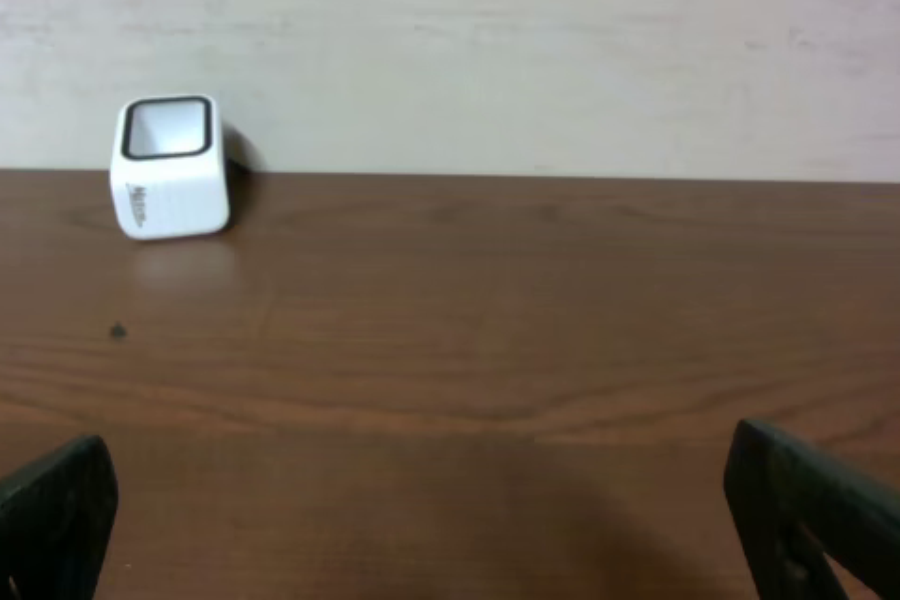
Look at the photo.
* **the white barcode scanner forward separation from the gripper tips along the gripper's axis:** 38.6 cm.
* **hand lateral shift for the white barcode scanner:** 19.1 cm to the left.
